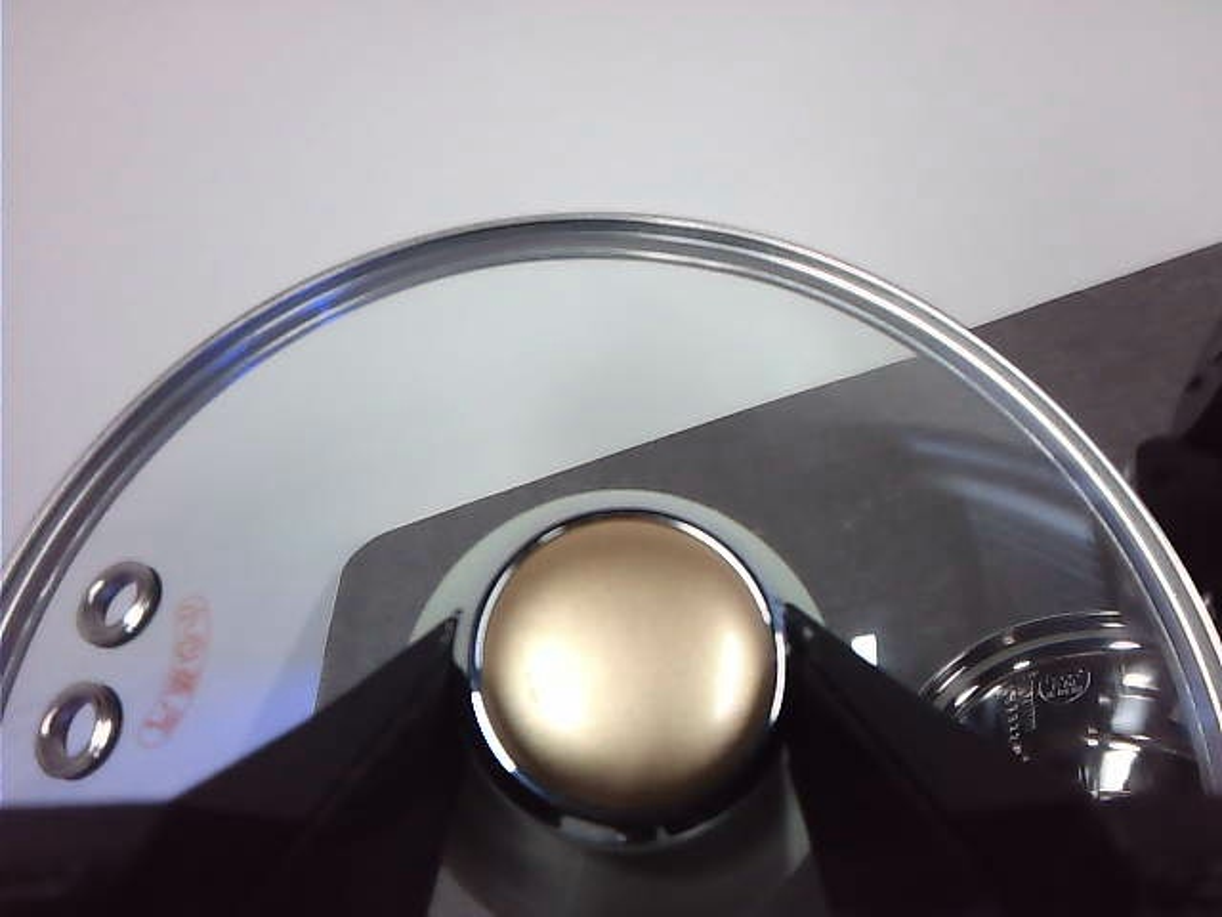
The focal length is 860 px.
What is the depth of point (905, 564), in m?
0.67
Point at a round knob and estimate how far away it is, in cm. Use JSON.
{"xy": [625, 667], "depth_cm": 10.3}
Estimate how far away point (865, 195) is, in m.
0.83
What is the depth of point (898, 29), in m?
0.76
